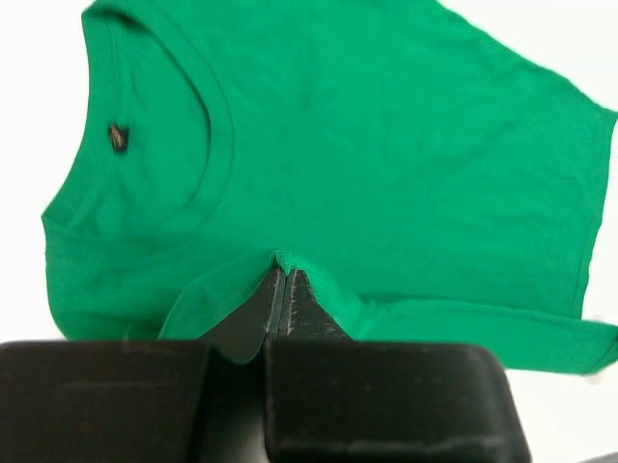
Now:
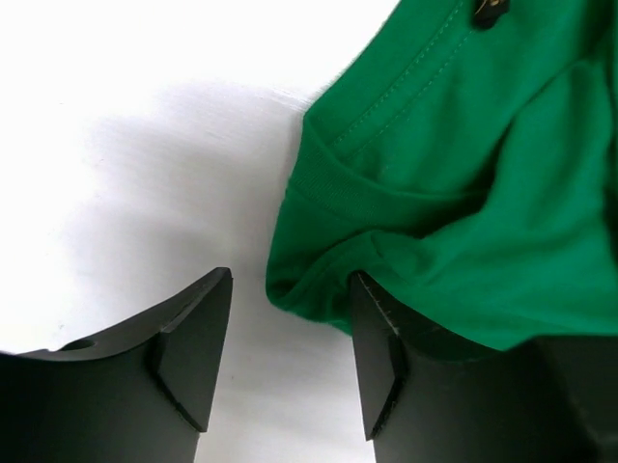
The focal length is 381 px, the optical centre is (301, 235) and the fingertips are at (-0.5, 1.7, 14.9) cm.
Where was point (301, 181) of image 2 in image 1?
[52, 249]
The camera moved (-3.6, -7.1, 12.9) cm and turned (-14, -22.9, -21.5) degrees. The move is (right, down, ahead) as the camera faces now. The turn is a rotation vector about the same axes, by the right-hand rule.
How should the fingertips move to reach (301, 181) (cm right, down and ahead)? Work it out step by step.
In image 1: (52, 249)
Lens distortion: small
Without the rotation = (52, 249) rotated by (14, 22.9, 21.5) degrees = (250, 104)
Disparity in y = 104 − 181 = -77 px
Pixels from centre = 104 − 235 = -131 px
Depth = (focal length × move down − pixels from centre × move ahead) / disparity = (381 × (-7.1) − (-131) × 12.9) / (-77) = (-2705.1 − (-1689.9)) / (-77) = -1015.2 / (-77) = 13.2 cm
Right of the camera = (x − centre x) × depth / focal length = (301 − 301) × 13.2 / 381 = 0.0 cm
Down from the camera = (y − centre y) × depth / focal length = (181 − 235) × 13.2 / 381 = -1.9 cm
From the fingertips = (right, down, depth) − fingertips = (0.0, -1.9, 13.2) − (-0.5, 1.7, 14.9) = (0.5, -3.6, -1.7) cm
Would closing now pinch that exact spot? no
